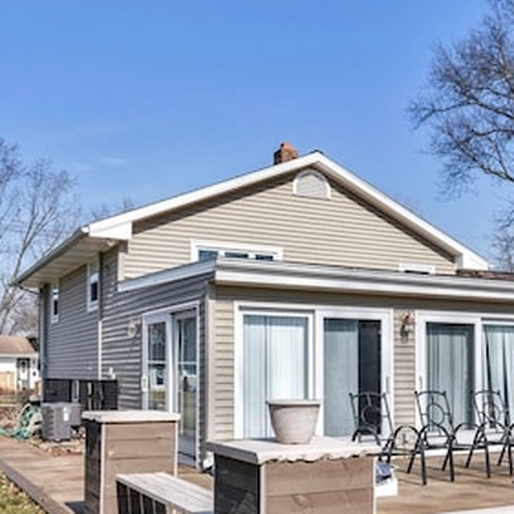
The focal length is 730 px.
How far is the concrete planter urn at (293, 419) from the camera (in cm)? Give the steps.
Edge pixels: (267, 407), (320, 407)
Physical size ≈ 25.5 cm
Size in pixels = 320 - 267 = 53 px
Distance = focal length × physical size / size in pixels = 730 × 25.5 / 53 = 351.2 cm
